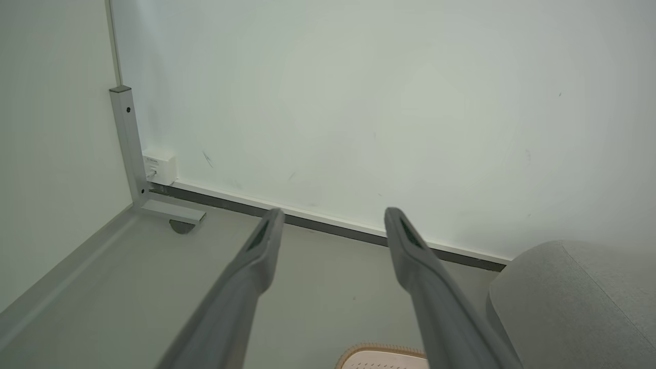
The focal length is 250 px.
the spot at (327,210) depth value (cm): 82.3
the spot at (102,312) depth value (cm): 50.4
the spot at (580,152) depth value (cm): 65.6
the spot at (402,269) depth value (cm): 8.4
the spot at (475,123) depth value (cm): 64.2
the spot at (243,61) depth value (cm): 60.5
